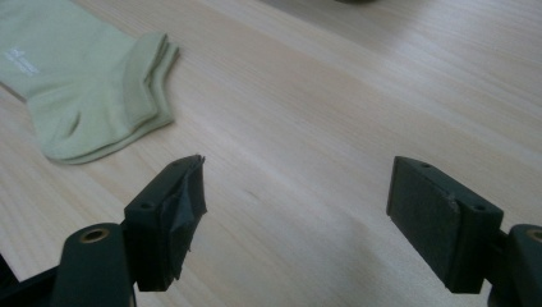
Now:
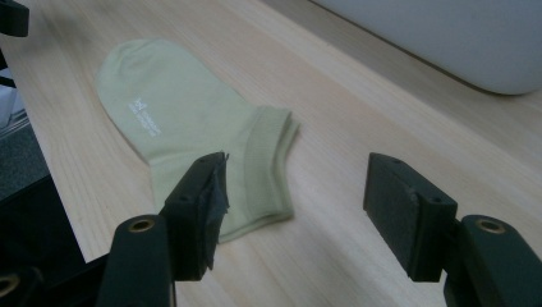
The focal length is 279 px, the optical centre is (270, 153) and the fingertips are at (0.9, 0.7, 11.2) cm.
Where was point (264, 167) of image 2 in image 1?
[138, 79]
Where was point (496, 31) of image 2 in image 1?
out of view
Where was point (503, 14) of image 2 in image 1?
out of view
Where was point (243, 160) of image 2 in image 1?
[122, 81]
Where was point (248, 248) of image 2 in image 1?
[133, 156]
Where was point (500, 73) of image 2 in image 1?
out of view
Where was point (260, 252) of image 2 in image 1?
[144, 157]
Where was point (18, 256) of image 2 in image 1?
out of view
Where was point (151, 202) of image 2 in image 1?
[32, 134]
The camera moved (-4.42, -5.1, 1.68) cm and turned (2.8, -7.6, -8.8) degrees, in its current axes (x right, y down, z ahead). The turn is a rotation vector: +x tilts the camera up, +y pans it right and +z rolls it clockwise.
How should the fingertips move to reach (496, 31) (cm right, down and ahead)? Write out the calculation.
Match in image 1: out of view, so can't triangulate
Depth ≈ 14.9 cm
Right of the camera ≈ 12.2 cm
Down from the camera ≈ -6.6 cm
From the fingertips = (right, down, depth) − fingertips = (12.2, -6.6, 14.9) − (0.9, 0.7, 11.2) = (11.3, -7.3, 3.7) cm
Would the fingertips close on that exact spot? no
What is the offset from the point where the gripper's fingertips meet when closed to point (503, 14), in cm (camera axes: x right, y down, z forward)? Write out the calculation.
Match in image 1: out of view, so can't triangulate
Depth ≈ 14.2 cm
Right of the camera = (x − centre x) × depth ÷ focal length = (503 − 270) × 14.2 ÷ 279 = 11.9 cm
Down from the camera = (y − centre y) × depth ÷ focal length = (14 − 153) × 14.2 ÷ 279 = -7.1 cm
From the fingertips = (right, down, depth) − fingertips = (11.9, -7.1, 14.2) − (0.9, 0.7, 11.2) = (11.0, -7.8, 3.0) cm
Would the fingertips close on that exact spot? no
